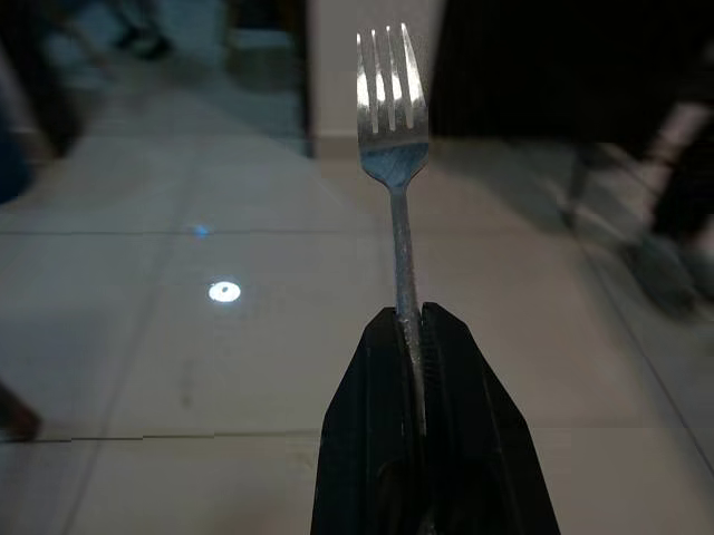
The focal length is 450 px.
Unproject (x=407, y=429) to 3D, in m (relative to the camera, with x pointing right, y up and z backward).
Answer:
(0.008, -0.025, -0.069)

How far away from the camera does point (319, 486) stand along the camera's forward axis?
0.067 metres

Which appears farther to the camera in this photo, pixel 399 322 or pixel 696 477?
pixel 696 477

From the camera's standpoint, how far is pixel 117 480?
78.9 cm

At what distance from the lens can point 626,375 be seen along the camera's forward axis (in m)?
0.914

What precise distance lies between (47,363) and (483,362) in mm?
1046

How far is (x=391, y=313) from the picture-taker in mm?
96

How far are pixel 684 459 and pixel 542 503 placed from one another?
0.986 metres

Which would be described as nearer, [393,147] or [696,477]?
[393,147]

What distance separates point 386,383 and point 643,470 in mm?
940

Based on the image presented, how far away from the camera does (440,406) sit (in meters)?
0.075

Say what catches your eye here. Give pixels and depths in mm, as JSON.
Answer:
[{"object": "silver fork", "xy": [392, 113], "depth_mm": 136}]

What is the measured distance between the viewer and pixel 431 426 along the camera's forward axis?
75 millimetres

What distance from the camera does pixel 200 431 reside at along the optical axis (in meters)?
0.826

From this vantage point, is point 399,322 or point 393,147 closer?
point 399,322

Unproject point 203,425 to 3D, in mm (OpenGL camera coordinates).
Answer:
(-279, -295, -832)

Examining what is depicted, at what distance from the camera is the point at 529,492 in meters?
0.064

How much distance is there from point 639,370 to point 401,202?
100.2 centimetres
